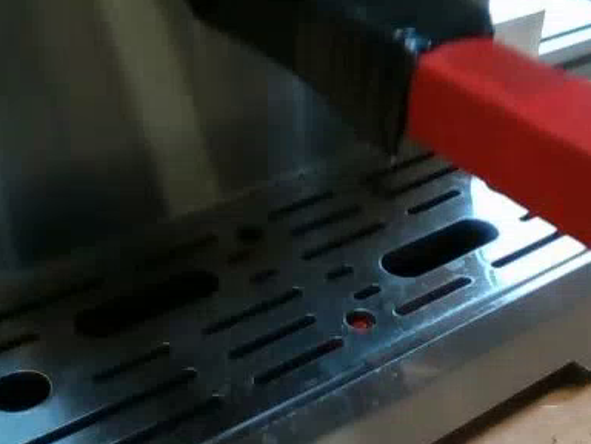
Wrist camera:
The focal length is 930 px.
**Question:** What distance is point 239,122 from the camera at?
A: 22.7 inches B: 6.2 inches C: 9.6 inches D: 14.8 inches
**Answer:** D

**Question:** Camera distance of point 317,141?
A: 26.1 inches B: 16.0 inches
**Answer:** B

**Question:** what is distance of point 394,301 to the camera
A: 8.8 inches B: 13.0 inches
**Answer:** B

